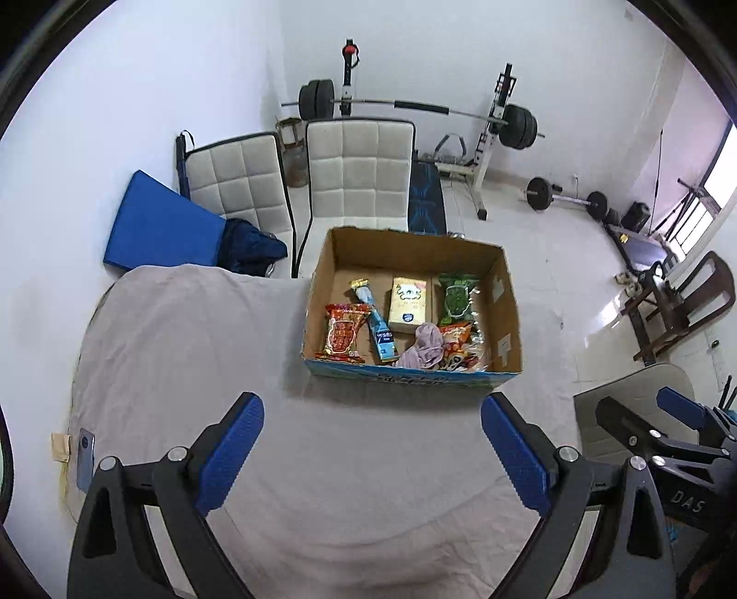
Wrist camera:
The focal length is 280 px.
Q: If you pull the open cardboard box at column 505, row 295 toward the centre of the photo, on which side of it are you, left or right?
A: Left
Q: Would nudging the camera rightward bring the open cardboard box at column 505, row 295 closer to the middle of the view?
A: Yes
